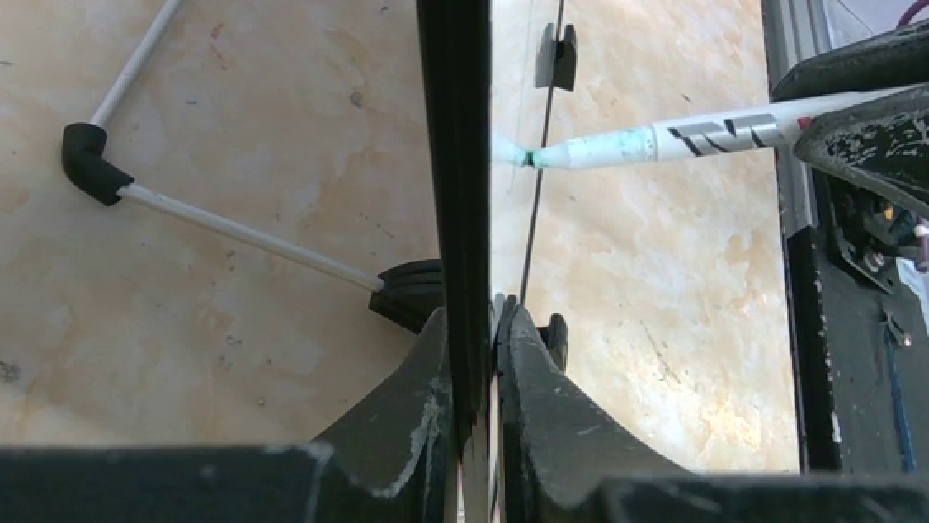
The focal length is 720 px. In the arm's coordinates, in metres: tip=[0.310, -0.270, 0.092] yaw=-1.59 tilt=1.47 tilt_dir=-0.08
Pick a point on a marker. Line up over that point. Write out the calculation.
Marker: at (759, 126)
Going straight down, the gripper lands at: (334, 434)
Error right in the image ≈ 0.051 m
Error up in the image ≈ 0.046 m
Image right, in the arm's axes = (cos(yaw), sin(yaw)) = (cos(-1.59), sin(-1.59)) = (-0.019, -1.000)
Image up, in the arm's axes = (-sin(yaw), cos(yaw)) = (1.000, -0.019)
Move = error right × image right + error up × image up = 0.051 × (-0.019, -1.000) + 0.046 × (1.000, -0.019) = (0.045, -0.052) m
Goal = tip + move = (0.310, -0.270) + (0.045, -0.052) = (0.355, -0.322) m
Length of the move = √(0.045² + (-0.052)²) = 0.069 m
Lined up before the move (within 0.02 m)? 0.069 ≥ 0.02, so no
